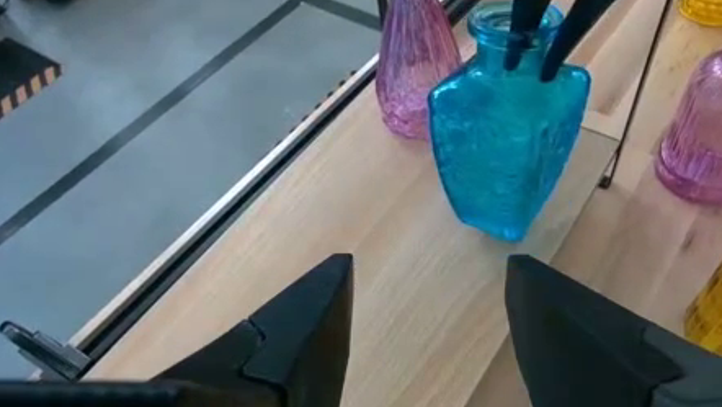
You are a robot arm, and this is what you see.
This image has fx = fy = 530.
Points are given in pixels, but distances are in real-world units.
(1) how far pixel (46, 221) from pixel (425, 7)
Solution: 165.8 cm.
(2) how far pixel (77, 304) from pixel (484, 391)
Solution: 141.5 cm.
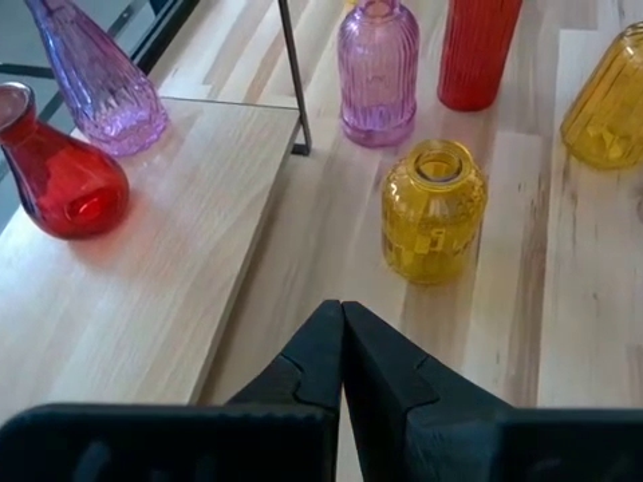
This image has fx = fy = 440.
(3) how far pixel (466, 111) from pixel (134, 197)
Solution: 28.7 cm.
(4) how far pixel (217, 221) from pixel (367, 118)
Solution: 15.0 cm.
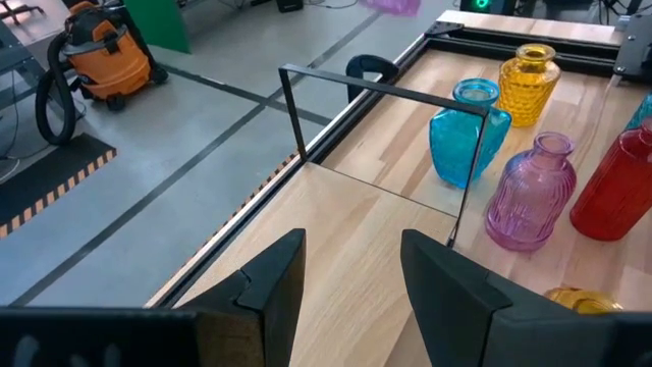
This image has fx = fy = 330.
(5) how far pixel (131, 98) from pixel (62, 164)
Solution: 72.8 cm.
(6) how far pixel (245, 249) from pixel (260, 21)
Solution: 333.7 cm.
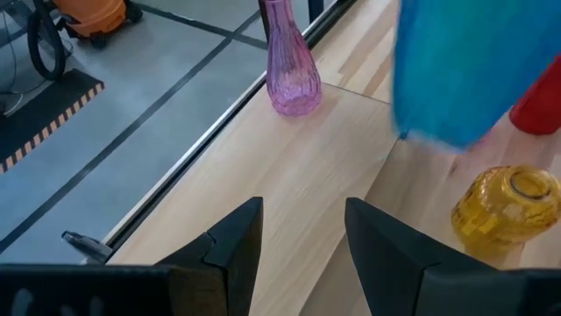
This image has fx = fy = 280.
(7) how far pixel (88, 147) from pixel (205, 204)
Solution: 177.6 cm.
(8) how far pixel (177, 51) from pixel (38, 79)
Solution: 114.3 cm.
